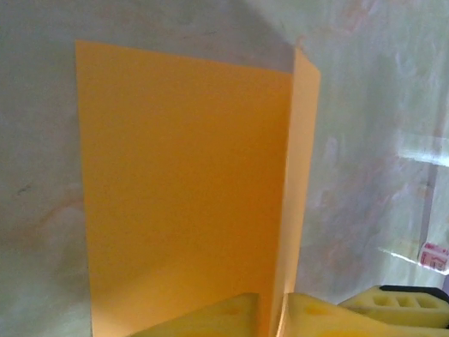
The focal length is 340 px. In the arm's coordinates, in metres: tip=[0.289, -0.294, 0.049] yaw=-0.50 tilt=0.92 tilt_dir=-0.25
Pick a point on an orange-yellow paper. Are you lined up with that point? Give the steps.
Orange-yellow paper: pixel (194, 213)
Spot straight below the gripper: (202, 254)
Gap right in the image ≈ -0.002 m
Gap up in the image ≈ 0.016 m
Image right, in the arm's axes = (cos(yaw), sin(yaw)) = (cos(-0.50), sin(-0.50)) = (0.878, -0.479)
Image up, in the arm's axes = (-sin(yaw), cos(yaw)) = (0.479, 0.878)
Move = gap right × image right + gap up × image up = -0.002 × (0.878, -0.479) + 0.016 × (0.479, 0.878) = (0.006, 0.015) m
Goal = tip + move = (0.289, -0.294) + (0.006, 0.015) = (0.295, -0.279) m
Length of the move = √(0.006² + 0.015²) = 0.016 m
Lined up (within 0.02 m)? 0.016 < 0.02, so yes
